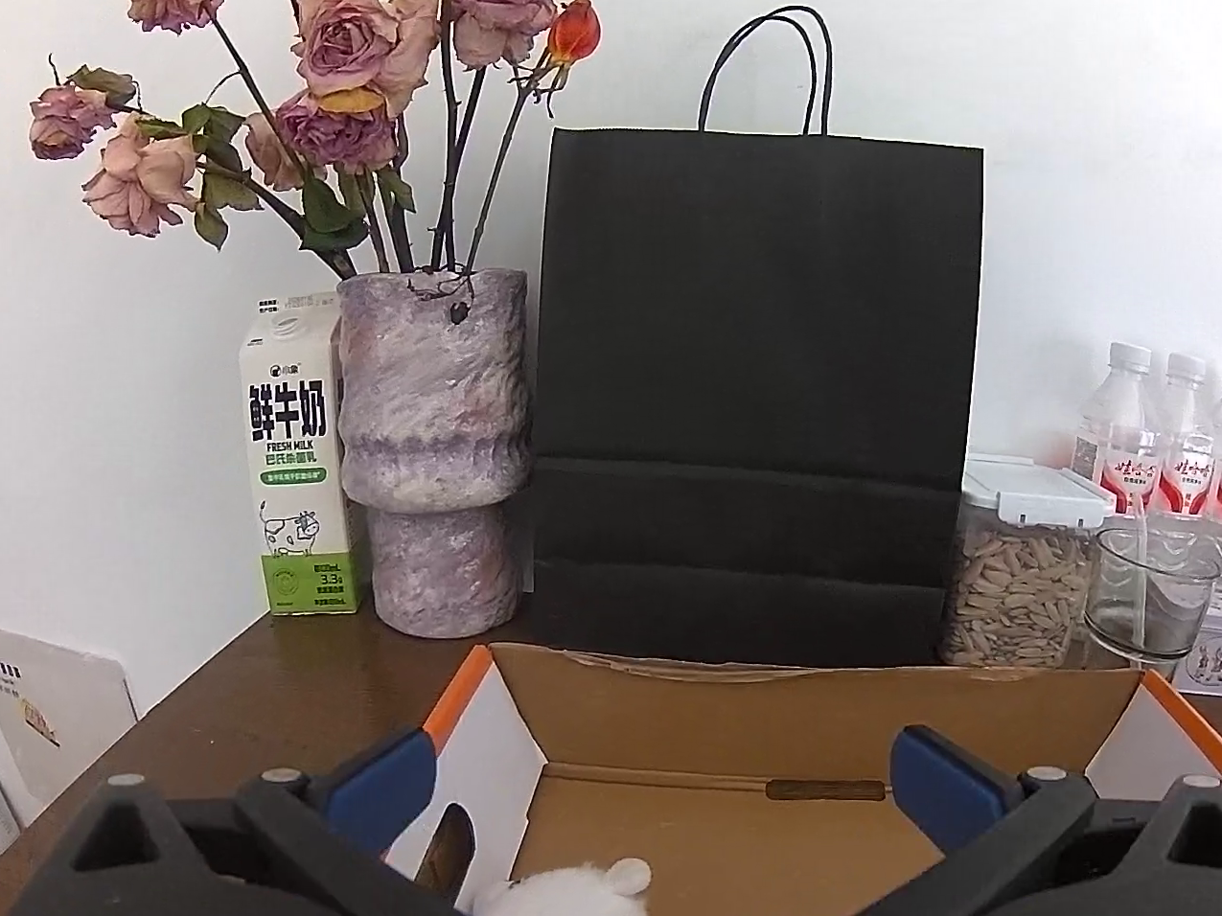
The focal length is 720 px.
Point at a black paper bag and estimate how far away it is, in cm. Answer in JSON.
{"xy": [763, 309], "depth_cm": 38.5}
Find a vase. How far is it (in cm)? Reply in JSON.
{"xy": [432, 348], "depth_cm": 39.4}
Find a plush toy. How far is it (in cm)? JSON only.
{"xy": [582, 893], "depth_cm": 21.2}
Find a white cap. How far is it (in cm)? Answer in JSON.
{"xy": [1125, 356], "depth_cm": 42.8}
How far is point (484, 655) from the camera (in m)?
0.31
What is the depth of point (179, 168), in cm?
28.8
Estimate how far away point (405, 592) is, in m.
0.46
